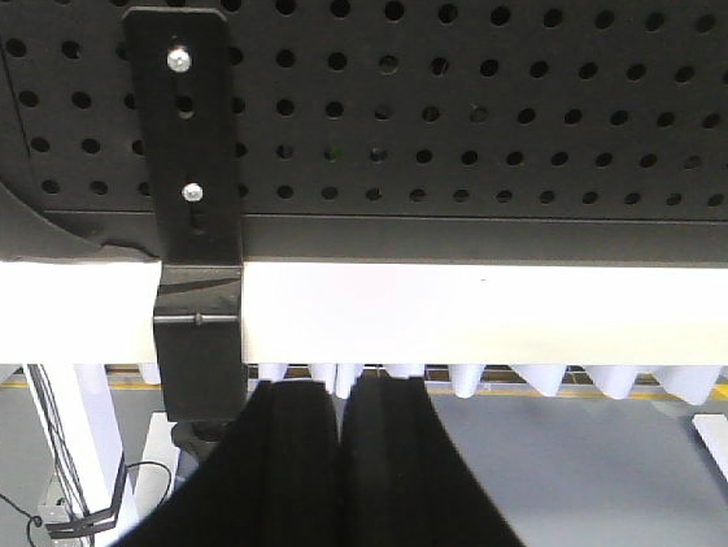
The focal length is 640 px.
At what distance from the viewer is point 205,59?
196mm

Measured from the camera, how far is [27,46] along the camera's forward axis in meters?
0.192

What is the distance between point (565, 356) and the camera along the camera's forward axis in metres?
0.257

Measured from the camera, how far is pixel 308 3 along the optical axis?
0.191 metres

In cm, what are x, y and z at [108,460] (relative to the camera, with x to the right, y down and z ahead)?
(-29.9, 21.9, 74.6)

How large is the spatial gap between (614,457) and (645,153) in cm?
114.7

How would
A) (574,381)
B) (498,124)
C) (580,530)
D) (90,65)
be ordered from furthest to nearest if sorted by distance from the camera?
1. (574,381)
2. (580,530)
3. (498,124)
4. (90,65)

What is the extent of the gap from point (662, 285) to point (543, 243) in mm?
53

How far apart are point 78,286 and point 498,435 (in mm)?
1128

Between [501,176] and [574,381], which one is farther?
[574,381]

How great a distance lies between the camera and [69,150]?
0.705 ft

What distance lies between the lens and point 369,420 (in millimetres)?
95

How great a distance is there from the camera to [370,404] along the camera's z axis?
0.099 m

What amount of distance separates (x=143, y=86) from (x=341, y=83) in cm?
6.3

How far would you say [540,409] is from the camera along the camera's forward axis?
4.328 feet

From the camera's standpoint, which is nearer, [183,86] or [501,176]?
[183,86]

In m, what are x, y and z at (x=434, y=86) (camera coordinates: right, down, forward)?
(0.023, -0.062, 0.210)

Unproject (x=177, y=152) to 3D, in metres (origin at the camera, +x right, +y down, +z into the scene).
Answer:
(-0.063, -0.041, 0.214)

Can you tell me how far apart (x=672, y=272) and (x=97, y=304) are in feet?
0.751

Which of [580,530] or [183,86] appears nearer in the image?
[183,86]

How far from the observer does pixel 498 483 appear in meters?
1.180

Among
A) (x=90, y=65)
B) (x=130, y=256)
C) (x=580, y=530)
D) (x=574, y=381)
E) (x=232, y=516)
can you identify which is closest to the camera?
(x=232, y=516)

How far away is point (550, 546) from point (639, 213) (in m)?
0.992
